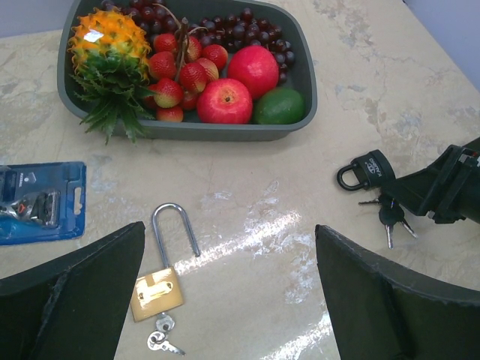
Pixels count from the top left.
[request] Determine the left-right offset of the black padlock @ (372, 169) from the fingertips. I need it in meters. Number only. Count right as positive.
[reply] 0.207
[request] Forward distance along the approach axis, fingertips to the blue blister pack @ (42, 195)? I need it in meters. Number only.
[reply] 0.145
[request] distance left right from fingers to the small silver key @ (163, 324)? I need it in meters. Number only. Count right as positive.
[reply] -0.084
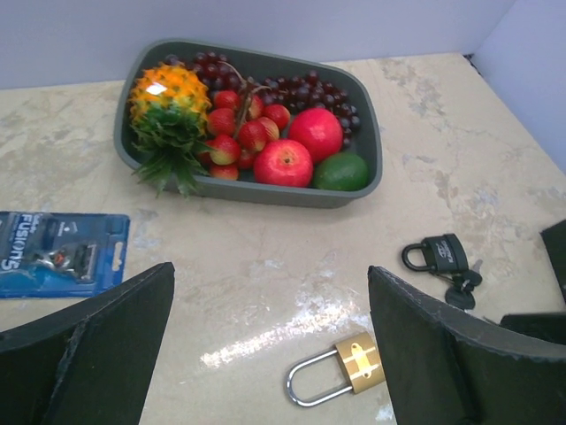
[request] Determine the left-right offset of the black padlock @ (443, 251) from the fingertips. I need it in meters. Number only. Positive means right.
[reply] 0.224
[request] Forward distance along the approach axis, fingertips to the brass padlock @ (358, 354)? I need it in meters. Number only.
[reply] 0.061
[request] distance left right from fingers to the brass padlock @ (358, 354)? I need it in meters. Number only. Positive means right.
[reply] 0.088
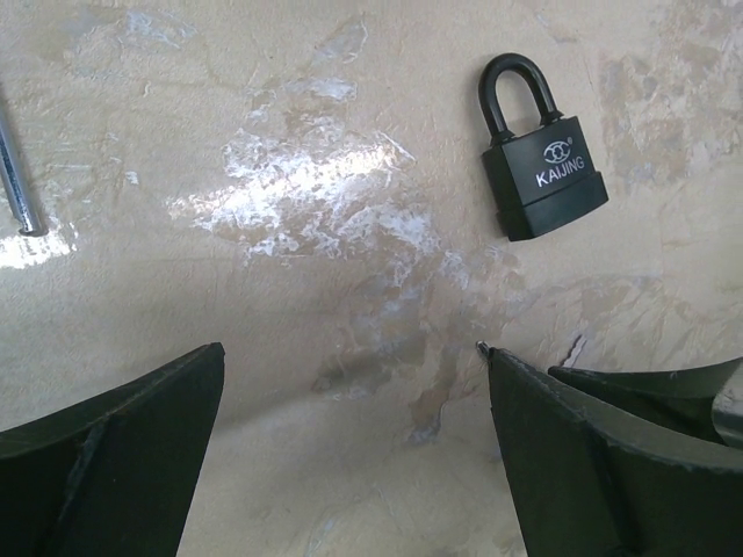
[request] Determine the left-right offset of the black padlock @ (546, 180) from the fingertips. I need it in meters. Number only. Use signs: + is right.
[reply] 0.089
[request] Forward distance along the approach axis, fingertips to the black padlock @ (546, 180)? I need it in meters. Number only.
[reply] 0.099
